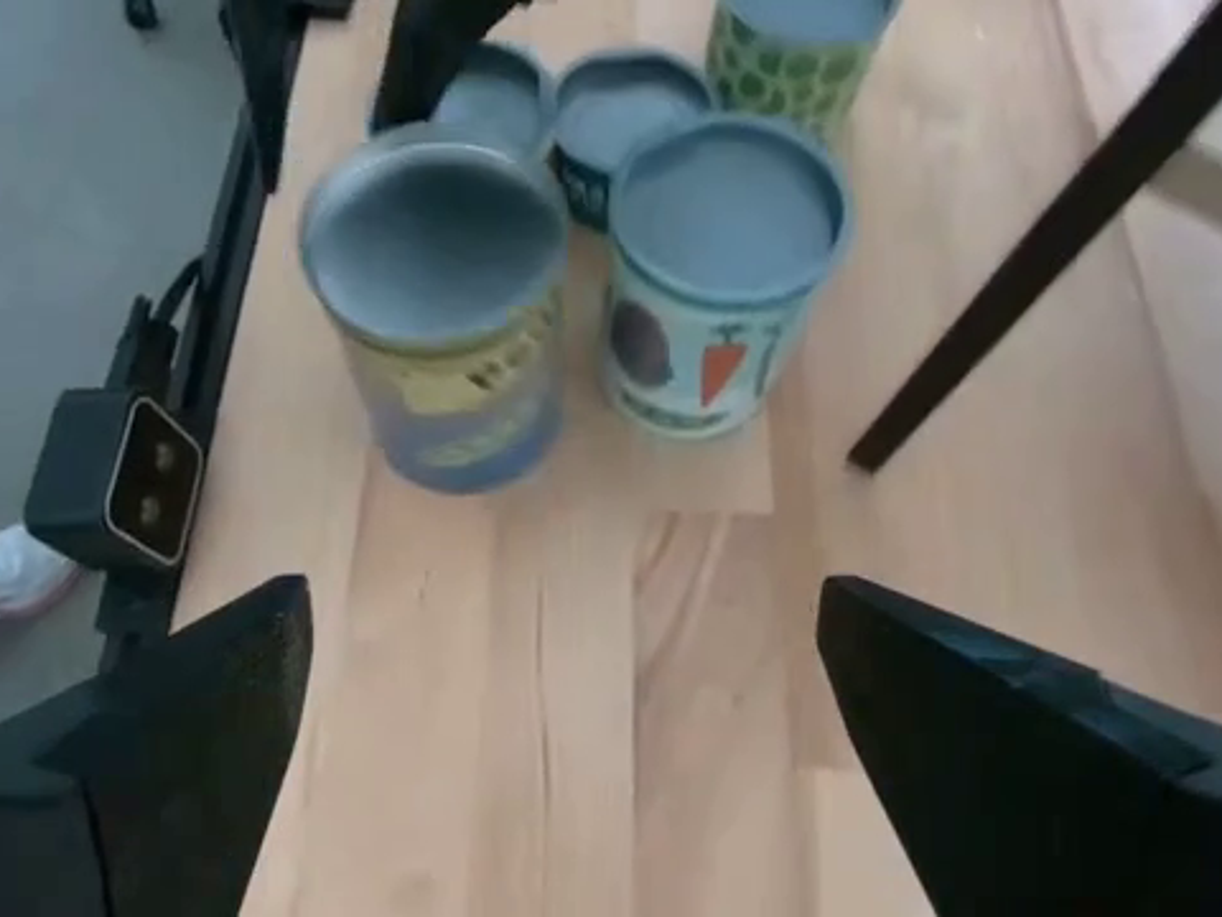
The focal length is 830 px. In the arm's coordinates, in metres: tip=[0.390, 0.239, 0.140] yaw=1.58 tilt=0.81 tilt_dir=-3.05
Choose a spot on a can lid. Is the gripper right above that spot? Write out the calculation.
Can lid: pixel (729, 217)
Going straight down, the gripper lands at: (574, 745)
Offset right in the picture ≈ 0.047 m
Offset up in the picture ≈ 0.131 m
Picture right, in the arm's axes = (cos(yaw), sin(yaw)) = (cos(1.58), sin(1.58)) = (-0.009, 1.000)
Picture up, in the arm's axes = (-sin(yaw), cos(yaw)) = (-1.000, -0.009)
Move = offset right × picture right + offset up × picture up = 0.047 × (-0.009, 1.000) + 0.131 × (-1.000, -0.009) = (-0.131, 0.046) m
Target = tip + move = (0.390, 0.239) + (-0.131, 0.046) = (0.259, 0.285) m
Distance to move = √((-0.131)² + 0.046²) = 0.139 m
Lined up (within 0.02 m)? 0.139 ≥ 0.02, so no
